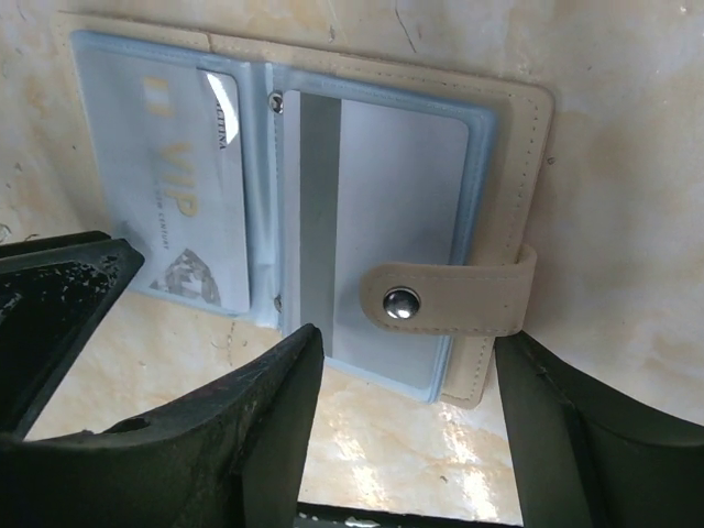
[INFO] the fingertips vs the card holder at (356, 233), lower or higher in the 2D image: Lower.
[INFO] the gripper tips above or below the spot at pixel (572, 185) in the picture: Below.
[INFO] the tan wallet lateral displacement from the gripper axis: Right 0.017 metres.
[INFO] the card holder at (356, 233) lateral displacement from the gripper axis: Left 0.016 metres.
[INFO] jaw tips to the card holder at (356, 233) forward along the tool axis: 0.020 metres.
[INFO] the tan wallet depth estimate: 0.124 metres.
